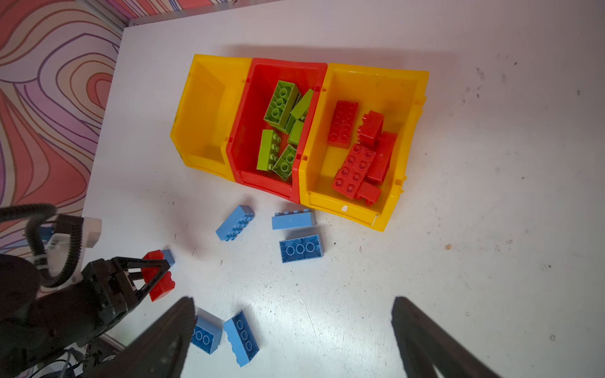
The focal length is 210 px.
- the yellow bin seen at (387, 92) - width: 119 mm
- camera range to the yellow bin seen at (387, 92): 278 mm
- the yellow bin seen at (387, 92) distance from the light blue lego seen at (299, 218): 201 mm
